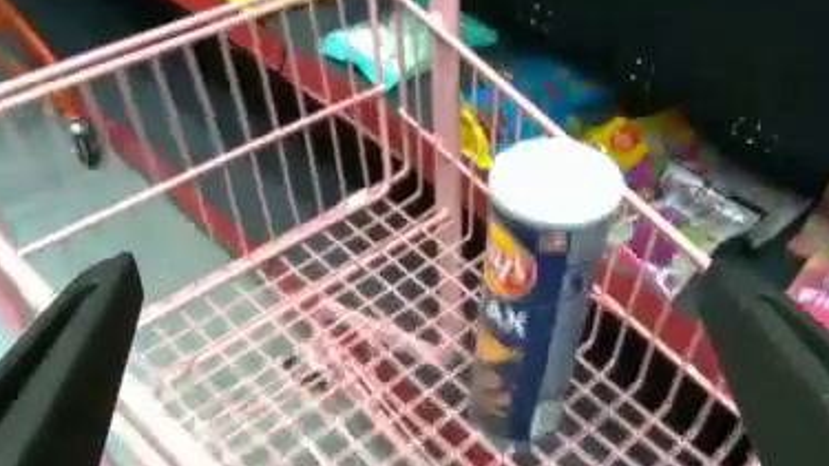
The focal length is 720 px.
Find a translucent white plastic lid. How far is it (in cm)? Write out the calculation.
Position in the image: (555, 179)
Endpoints: (489, 183), (624, 183)
Size in the image = 624 - 489 = 135 px
Actual size ≈ 6.6 cm
Distance = focal length × actual size / size in the image = 720 × 6.6 / 135 = 35.2 cm
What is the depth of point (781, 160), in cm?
84.1
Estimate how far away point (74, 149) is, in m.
1.513
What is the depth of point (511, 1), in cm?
98.2
